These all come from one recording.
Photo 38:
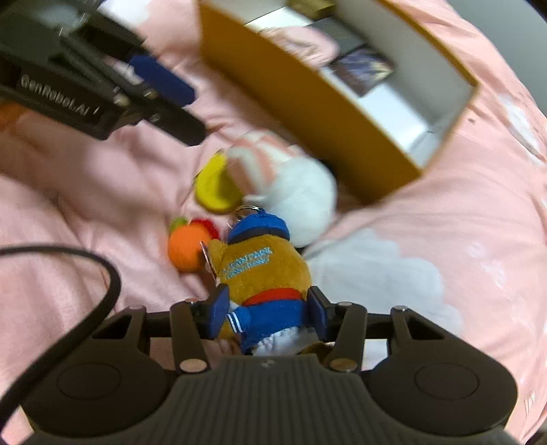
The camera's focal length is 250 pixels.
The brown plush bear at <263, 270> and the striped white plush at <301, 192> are 8.5 cm apart.
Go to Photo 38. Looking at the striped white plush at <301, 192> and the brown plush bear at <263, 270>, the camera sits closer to the brown plush bear.
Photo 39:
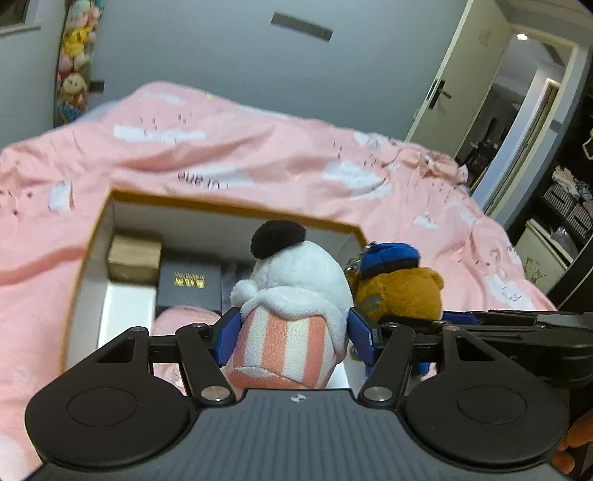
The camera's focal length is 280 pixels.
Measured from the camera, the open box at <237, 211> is 29.1 cm away.
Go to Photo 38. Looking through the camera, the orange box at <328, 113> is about 20.8 cm away.
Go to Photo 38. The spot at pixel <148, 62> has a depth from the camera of 13.9 cm.
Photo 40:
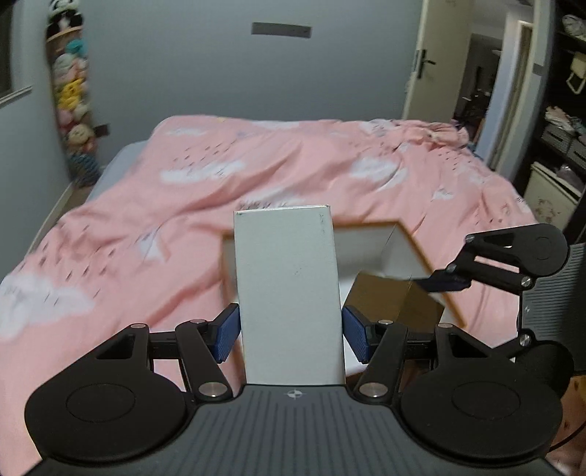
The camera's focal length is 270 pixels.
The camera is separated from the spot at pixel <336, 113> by 200.0 cm.
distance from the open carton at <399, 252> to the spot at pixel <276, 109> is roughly 177.3 cm
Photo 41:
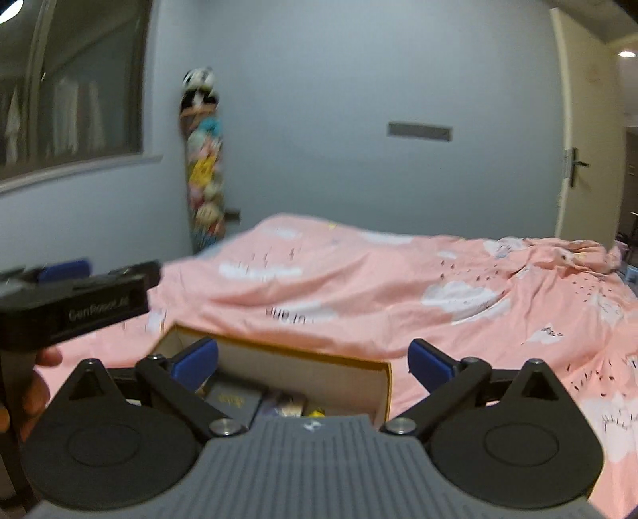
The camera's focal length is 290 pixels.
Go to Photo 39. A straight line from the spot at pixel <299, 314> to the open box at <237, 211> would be 19.0 cm long.
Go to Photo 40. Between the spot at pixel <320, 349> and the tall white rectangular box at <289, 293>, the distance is 3.2 cm.
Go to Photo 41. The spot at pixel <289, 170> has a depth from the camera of 200.0 cm.
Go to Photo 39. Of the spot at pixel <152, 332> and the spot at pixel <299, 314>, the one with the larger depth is the spot at pixel <152, 332>.
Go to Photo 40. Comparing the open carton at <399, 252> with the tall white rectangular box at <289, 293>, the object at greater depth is the open carton.
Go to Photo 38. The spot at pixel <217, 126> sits 27.4 cm from the camera.
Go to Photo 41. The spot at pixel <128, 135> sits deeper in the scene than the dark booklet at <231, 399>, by 115.4 cm.
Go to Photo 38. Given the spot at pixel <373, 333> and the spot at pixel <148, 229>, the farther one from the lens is the spot at pixel <148, 229>.
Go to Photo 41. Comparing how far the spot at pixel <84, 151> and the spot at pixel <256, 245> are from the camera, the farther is the spot at pixel <84, 151>.
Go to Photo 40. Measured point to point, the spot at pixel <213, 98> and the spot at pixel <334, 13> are 111.8 cm apart.
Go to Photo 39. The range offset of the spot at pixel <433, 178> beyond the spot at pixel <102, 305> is 84.1 cm.
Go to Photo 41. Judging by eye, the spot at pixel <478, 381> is 7.2 cm from the camera.
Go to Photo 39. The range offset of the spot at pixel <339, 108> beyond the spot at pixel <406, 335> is 174.2 cm.
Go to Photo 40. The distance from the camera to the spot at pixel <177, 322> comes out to 32.4 cm.
